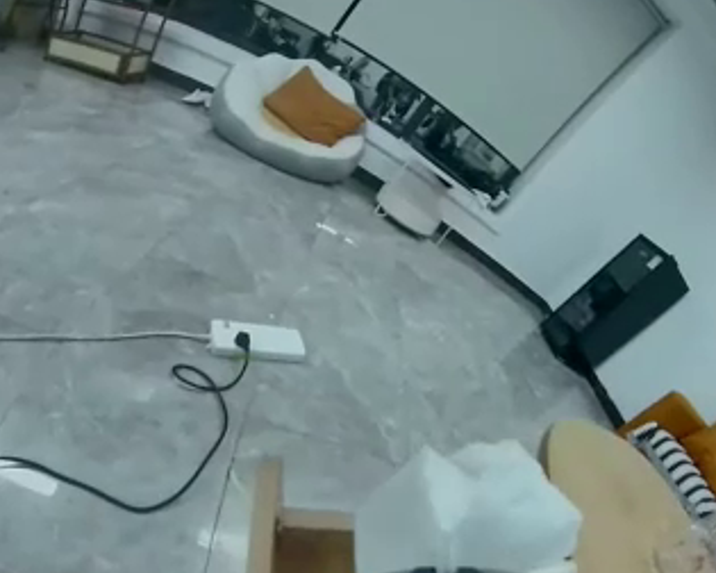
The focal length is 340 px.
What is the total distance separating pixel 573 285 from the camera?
2.765 meters

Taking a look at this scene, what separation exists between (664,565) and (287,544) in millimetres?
390

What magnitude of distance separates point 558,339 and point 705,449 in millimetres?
1271

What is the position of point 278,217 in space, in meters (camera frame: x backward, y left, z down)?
(-1.471, 0.319, -0.282)

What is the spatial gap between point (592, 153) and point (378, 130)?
156.8cm

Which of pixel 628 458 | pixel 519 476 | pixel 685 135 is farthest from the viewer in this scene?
pixel 685 135

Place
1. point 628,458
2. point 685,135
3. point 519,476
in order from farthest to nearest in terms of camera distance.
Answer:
point 685,135 > point 628,458 > point 519,476

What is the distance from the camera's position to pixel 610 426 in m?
1.695

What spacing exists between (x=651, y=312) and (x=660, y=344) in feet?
0.766

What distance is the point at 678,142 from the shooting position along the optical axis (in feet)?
6.779

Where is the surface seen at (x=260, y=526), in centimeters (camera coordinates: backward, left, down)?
(-18.4, 7.1, 14.5)

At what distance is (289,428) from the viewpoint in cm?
67.7

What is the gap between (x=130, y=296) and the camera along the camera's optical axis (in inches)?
30.52

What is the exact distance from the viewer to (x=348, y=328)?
1.078 m

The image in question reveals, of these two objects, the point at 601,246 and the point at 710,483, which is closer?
the point at 710,483

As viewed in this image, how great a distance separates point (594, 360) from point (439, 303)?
1.453 metres

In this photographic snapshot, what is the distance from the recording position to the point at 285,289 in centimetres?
108.2

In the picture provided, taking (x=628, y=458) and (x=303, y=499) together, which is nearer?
(x=628, y=458)

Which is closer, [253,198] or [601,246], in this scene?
[253,198]

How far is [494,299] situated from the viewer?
223.7 cm

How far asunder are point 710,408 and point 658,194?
1868mm

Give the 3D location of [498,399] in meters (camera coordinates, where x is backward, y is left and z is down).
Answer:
(-1.200, -0.541, 0.419)

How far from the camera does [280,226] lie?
141.8cm
